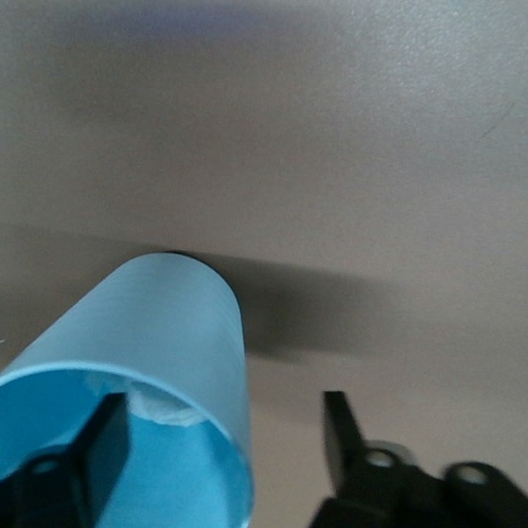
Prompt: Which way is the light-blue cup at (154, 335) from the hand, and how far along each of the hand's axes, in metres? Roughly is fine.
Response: Left 0.02 m, up 0.04 m, back 0.04 m

